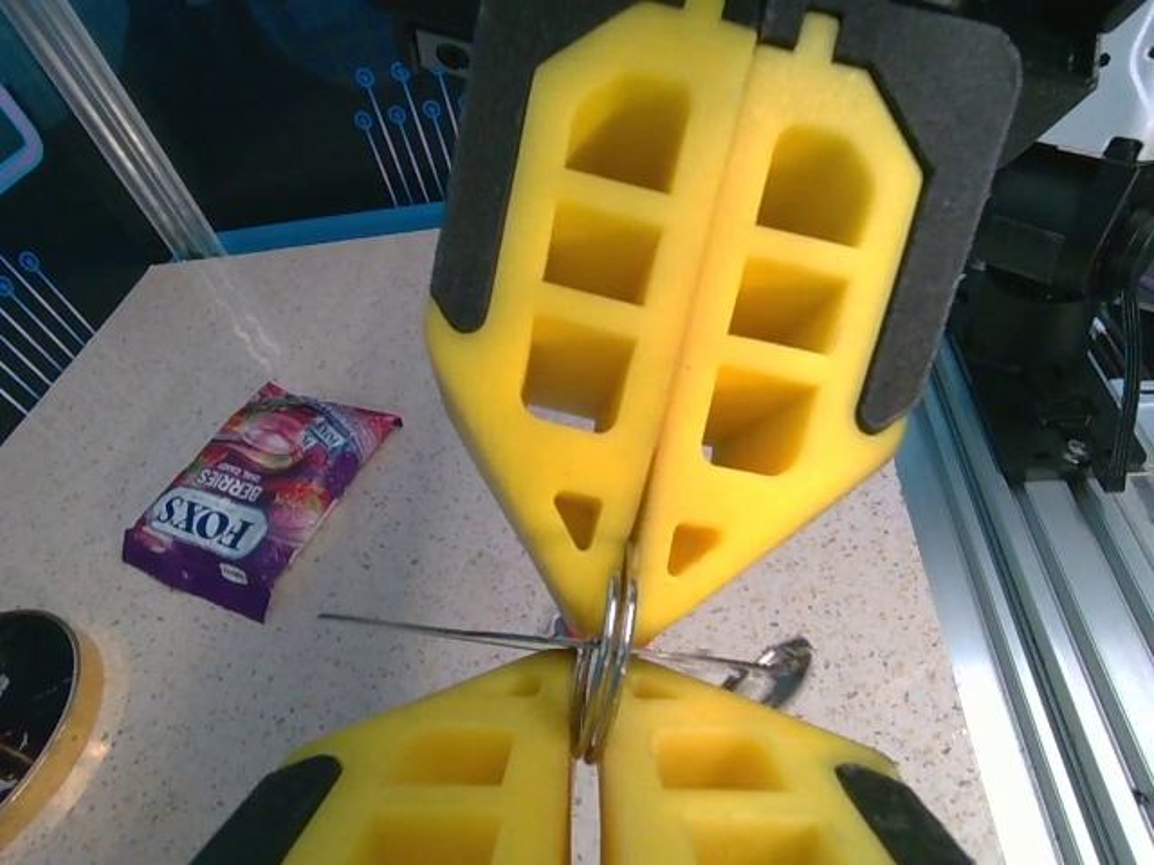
Operator: Can you tell whether the purple snack packet at x=262, y=476 is broader than 10 inches?
Robot: Nope
Operator: What's the z-distance of the purple snack packet at x=262, y=476 from the camera, in inches? Roughly is fine.
Robot: 18 inches
